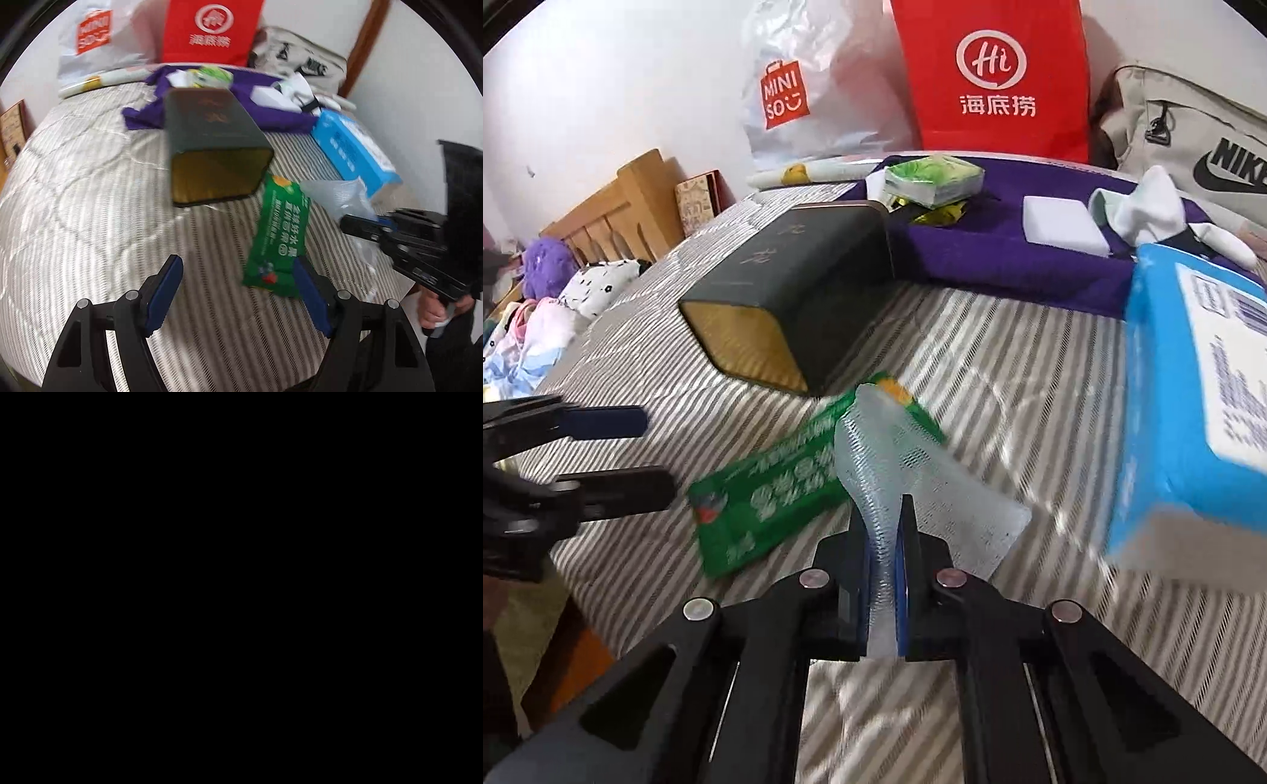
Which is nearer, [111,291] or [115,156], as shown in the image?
[111,291]

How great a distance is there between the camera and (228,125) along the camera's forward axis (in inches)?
5.22

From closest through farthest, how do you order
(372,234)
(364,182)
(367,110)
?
(372,234)
(364,182)
(367,110)

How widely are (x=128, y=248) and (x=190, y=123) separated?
108mm

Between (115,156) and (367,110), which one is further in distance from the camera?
(367,110)

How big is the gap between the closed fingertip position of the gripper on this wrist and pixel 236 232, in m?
0.031

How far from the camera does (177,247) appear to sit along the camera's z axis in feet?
0.450

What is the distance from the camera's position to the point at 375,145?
0.227m

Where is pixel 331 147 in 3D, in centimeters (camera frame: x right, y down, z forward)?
(14.5, -9.6, 25.0)

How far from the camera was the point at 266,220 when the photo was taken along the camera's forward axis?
6.59 inches

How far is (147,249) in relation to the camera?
13.0 cm

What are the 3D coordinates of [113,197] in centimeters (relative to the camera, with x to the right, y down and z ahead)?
(-11.6, -1.1, 14.4)

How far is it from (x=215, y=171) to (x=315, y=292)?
0.339 feet

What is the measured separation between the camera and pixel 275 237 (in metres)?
0.159

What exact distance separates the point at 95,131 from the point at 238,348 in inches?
11.90

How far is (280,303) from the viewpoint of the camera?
0.431 ft

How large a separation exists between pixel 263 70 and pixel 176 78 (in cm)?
31.4

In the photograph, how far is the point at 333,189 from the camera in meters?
0.163

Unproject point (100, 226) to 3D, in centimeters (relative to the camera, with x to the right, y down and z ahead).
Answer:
(-11.8, 1.5, 12.7)

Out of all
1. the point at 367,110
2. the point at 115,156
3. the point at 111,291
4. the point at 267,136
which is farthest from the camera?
the point at 367,110

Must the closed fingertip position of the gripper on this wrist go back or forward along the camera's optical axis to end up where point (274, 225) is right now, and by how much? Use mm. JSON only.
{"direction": "forward", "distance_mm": 35}

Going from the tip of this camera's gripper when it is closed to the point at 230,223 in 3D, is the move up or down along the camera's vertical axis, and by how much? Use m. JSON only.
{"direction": "up", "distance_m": 0.023}

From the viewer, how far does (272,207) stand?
17.5 cm

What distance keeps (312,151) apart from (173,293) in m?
0.268

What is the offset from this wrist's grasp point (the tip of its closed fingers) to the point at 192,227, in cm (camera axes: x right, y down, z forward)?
(-3.8, -2.0, 1.9)

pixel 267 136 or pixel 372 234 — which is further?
pixel 267 136

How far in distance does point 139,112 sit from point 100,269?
17.7cm
